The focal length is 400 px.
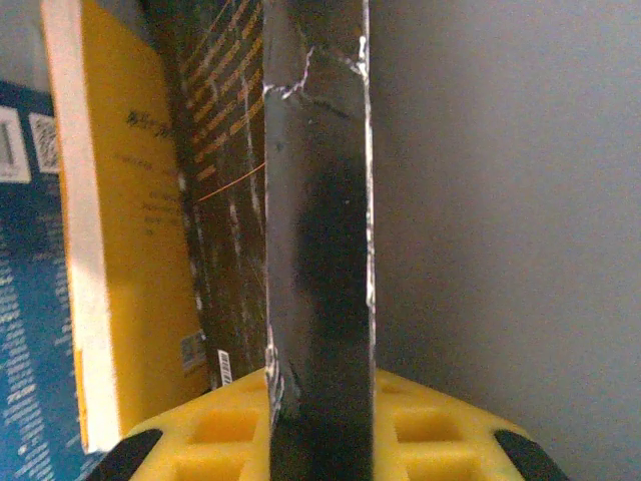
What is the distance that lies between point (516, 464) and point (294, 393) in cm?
3.3

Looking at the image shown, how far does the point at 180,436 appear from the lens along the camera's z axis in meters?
0.062

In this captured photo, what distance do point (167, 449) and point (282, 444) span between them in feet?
0.059

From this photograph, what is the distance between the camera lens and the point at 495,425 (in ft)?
0.213

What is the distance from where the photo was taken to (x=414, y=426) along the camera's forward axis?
0.232 feet

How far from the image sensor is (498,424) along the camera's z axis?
0.065 meters

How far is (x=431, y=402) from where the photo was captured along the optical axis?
2.86 inches

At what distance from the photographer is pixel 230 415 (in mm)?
71

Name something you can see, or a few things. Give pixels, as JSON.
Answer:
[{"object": "yellow-and-black book", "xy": [150, 229]}, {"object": "thin black glossy slab", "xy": [318, 251]}]

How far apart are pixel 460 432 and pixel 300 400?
0.096ft

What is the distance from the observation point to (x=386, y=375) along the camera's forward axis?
84 mm

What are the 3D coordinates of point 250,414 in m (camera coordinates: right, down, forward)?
(-0.012, 0.030, 0.070)

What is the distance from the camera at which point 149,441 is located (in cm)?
6.0

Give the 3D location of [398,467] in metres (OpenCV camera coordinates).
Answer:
(0.011, 0.031, 0.055)
